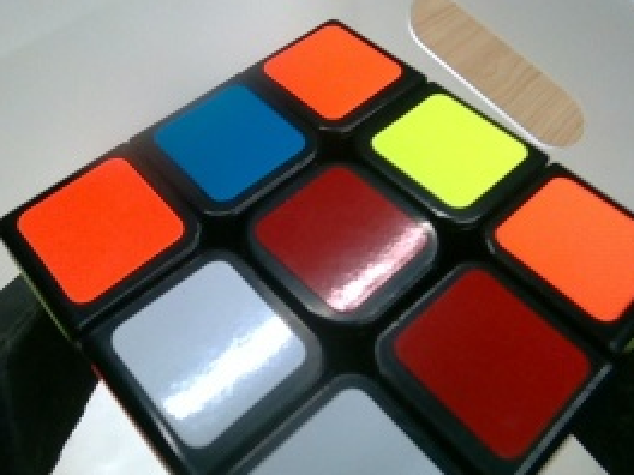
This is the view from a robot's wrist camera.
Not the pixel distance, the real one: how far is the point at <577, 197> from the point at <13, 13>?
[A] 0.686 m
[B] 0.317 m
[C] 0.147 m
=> C
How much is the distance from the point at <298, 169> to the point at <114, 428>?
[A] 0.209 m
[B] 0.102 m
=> A
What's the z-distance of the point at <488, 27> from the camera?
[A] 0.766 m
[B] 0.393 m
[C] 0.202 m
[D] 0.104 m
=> C
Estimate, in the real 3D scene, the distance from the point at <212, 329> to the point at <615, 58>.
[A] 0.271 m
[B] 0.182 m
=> B
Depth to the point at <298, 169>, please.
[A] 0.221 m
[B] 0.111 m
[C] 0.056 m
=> C
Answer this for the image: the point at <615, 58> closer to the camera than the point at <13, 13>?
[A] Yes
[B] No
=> B
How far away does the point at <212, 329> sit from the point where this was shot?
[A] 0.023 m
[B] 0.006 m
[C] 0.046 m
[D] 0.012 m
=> C
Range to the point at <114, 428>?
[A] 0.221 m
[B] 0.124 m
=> A
